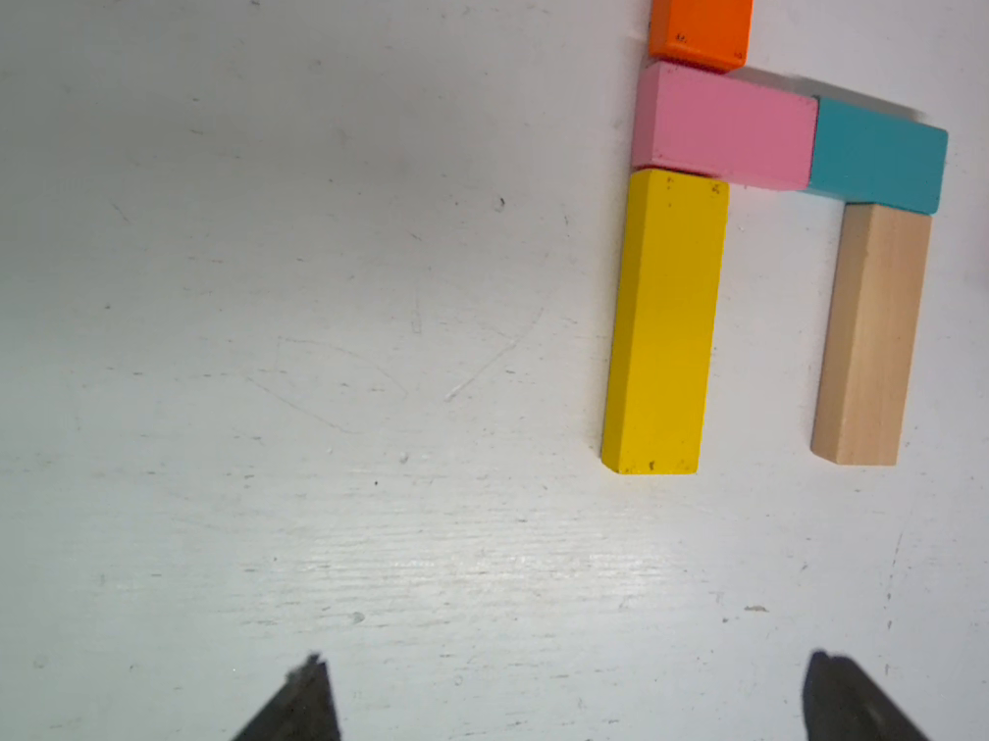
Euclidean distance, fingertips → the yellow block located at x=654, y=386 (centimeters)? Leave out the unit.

11.8

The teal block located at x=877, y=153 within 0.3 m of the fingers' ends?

yes

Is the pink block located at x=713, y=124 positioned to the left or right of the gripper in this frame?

right

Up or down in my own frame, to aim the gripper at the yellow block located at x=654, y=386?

down

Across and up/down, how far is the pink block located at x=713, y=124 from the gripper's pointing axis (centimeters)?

4.0 right, then 4.7 up

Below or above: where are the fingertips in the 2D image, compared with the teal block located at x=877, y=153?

below

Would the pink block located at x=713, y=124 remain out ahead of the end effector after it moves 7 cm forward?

yes

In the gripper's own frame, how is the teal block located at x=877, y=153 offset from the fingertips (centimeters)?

10.1 right, then 3.3 up, then 16.4 forward

